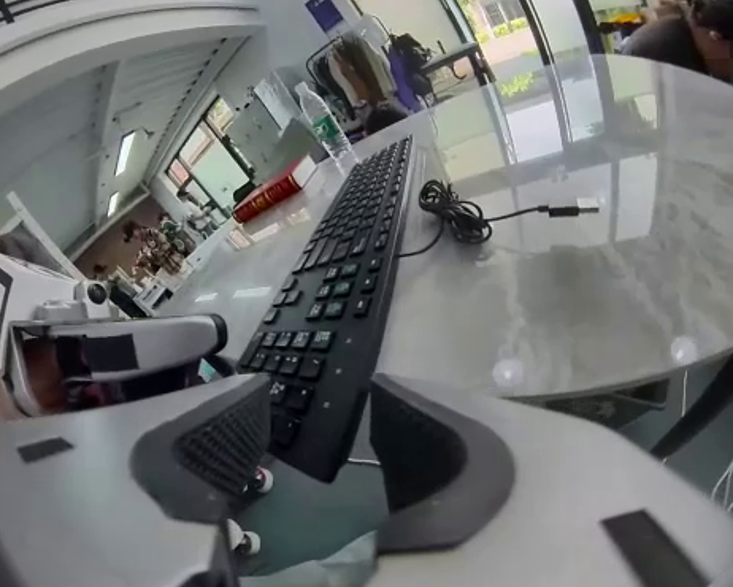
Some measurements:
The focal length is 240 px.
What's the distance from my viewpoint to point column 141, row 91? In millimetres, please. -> 1519 millimetres
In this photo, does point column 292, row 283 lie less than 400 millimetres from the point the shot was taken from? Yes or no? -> Yes
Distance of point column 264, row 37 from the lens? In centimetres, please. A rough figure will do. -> 185 centimetres
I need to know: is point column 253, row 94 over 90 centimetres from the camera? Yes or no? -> Yes
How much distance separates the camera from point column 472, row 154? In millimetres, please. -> 271 millimetres
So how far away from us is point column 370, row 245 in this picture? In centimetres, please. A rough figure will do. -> 20 centimetres
